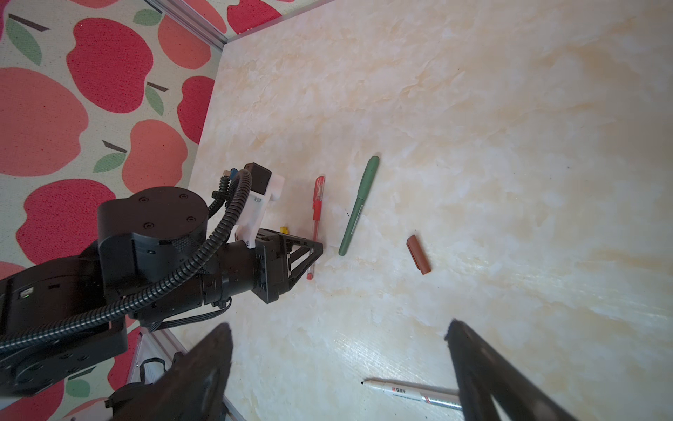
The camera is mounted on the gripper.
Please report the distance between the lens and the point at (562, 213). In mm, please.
Depth: 219 mm.

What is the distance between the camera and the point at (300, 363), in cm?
That's 34.6 cm.

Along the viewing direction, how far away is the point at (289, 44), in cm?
Looks like 49.3 cm.

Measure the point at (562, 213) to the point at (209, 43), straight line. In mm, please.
Around 872 mm.

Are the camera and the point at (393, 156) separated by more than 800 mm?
no

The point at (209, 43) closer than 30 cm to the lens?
no

